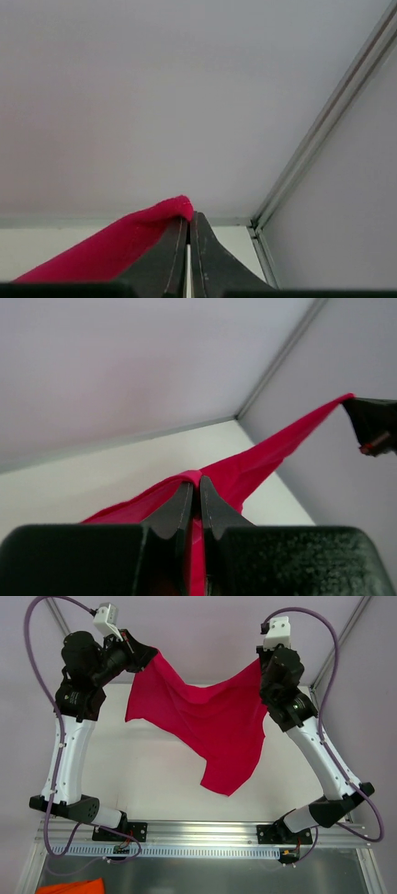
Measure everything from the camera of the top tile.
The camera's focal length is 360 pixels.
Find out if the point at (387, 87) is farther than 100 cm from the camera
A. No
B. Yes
A

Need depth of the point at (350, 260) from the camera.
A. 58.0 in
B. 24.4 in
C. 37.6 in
B

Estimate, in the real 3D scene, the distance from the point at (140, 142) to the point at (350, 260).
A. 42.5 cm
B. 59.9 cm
A

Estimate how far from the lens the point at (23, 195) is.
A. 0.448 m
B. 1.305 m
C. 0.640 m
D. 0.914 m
C

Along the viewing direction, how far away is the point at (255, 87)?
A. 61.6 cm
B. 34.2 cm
A

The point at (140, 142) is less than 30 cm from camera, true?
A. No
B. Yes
A

